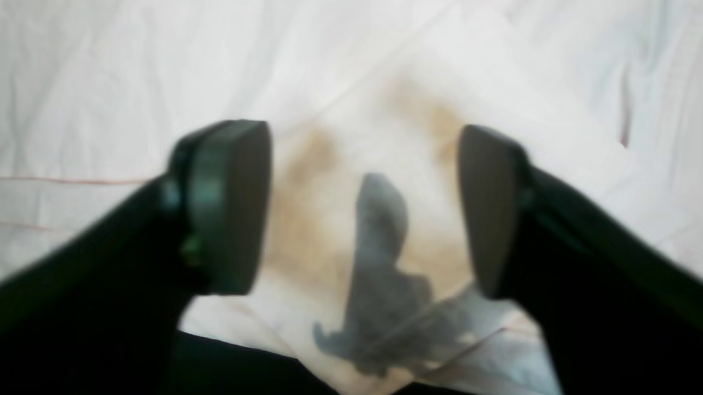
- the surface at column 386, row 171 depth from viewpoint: 8.1 inches
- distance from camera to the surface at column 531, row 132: 7.2 inches
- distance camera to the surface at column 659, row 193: 6.8 inches
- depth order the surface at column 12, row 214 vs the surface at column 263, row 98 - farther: The surface at column 12, row 214
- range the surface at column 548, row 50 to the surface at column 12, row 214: 14.6 inches
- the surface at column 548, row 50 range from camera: 7.0 inches
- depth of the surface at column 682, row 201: 6.7 inches
